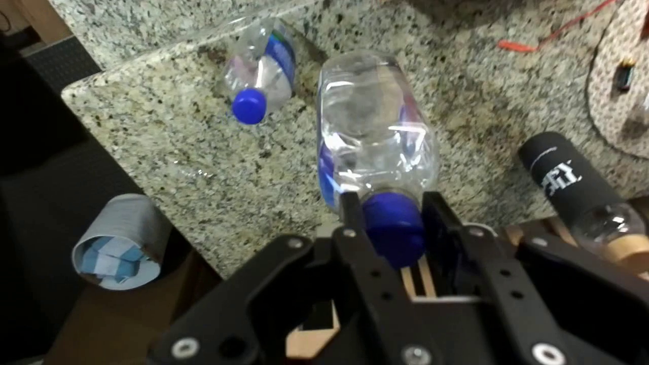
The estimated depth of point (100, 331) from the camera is 183 centimeters.
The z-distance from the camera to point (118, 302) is 190 centimeters.
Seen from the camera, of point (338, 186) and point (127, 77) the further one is point (127, 77).
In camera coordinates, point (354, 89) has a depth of 21 centimeters.
